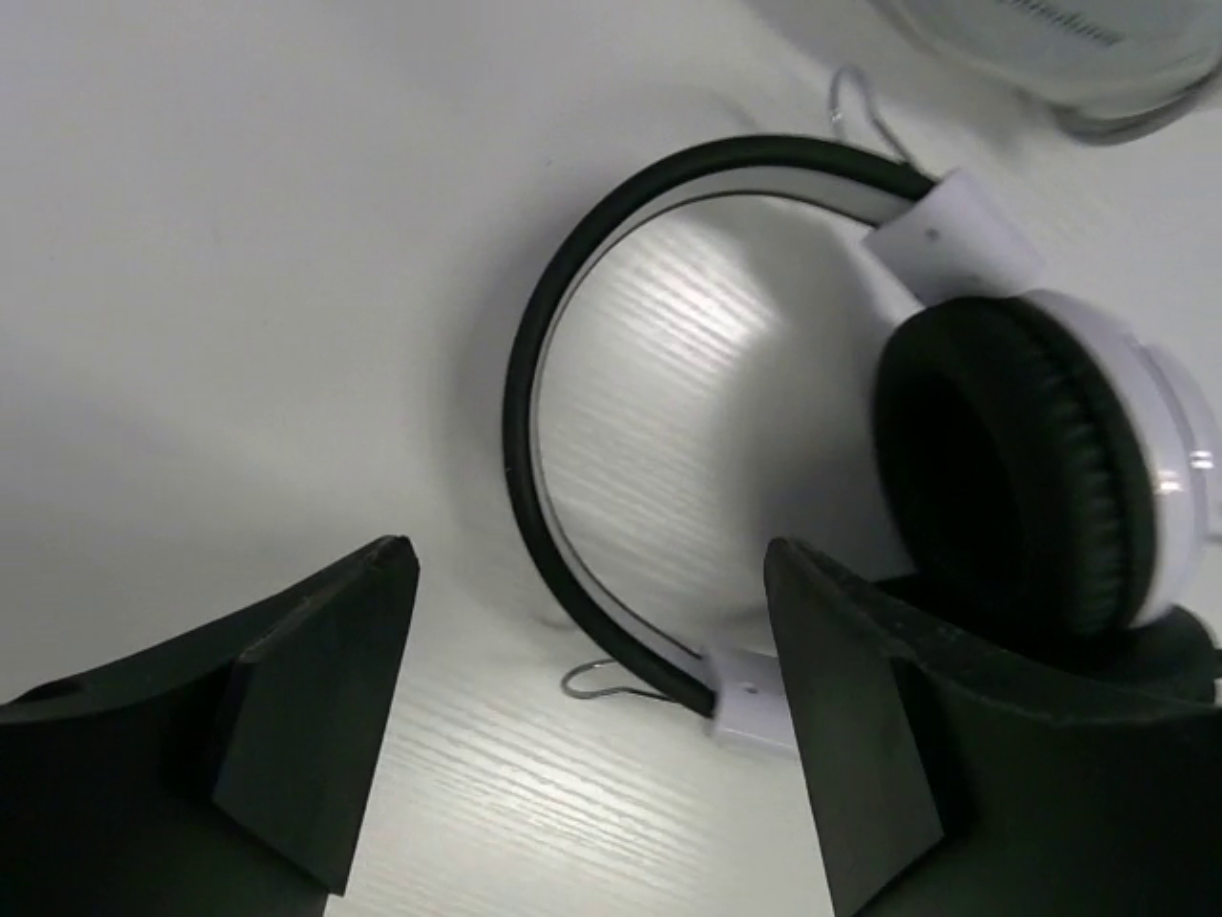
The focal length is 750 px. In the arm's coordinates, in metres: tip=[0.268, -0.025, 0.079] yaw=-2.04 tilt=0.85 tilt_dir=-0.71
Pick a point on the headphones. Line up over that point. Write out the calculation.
Headphones: pixel (1045, 444)
Spot straight below the gripper: (552, 522)
Offset right in the image ≈ 0.100 m
Offset up in the image ≈ 0.020 m
Image right, in the arm's axes = (cos(yaw), sin(yaw)) = (cos(-2.04), sin(-2.04)) = (-0.452, -0.892)
Image up, in the arm's axes = (-sin(yaw), cos(yaw)) = (0.892, -0.452)
Move = offset right × image right + offset up × image up = 0.100 × (-0.452, -0.892) + 0.020 × (0.892, -0.452) = (-0.027, -0.098) m
New position = tip + move = (0.268, -0.025) + (-0.027, -0.098) = (0.241, -0.123) m
Length of the move = √((-0.027)² + (-0.098)²) = 0.102 m
Lined up before moving (within 0.02 m)? 0.102 ≥ 0.02, so no
